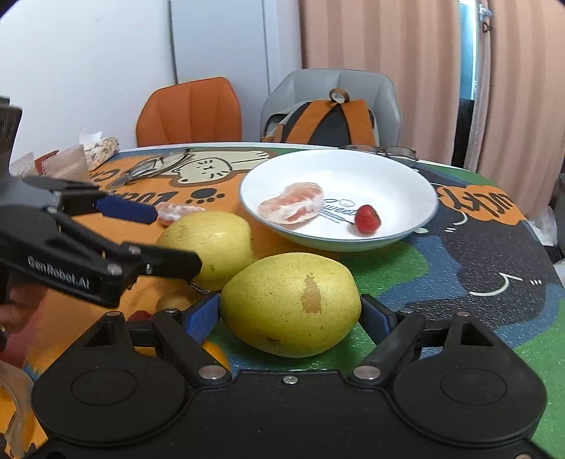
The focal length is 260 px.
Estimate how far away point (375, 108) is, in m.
0.699
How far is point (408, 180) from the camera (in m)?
0.279
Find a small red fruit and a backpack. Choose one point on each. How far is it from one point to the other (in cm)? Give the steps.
Small red fruit: pixel (367, 222), depth ≈ 23.0 cm
Backpack: pixel (326, 123), depth ≈ 69.7 cm
Offset across the image ≈ 30.3 cm
Depth offset = 69.7 - 23.0 = 46.7 cm
Total distance = √(offset across the image² + depth offset²) = √(30.3² + 46.7²) = 55.7 cm
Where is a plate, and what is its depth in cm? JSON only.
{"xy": [354, 179], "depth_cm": 32.1}
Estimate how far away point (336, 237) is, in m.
0.241
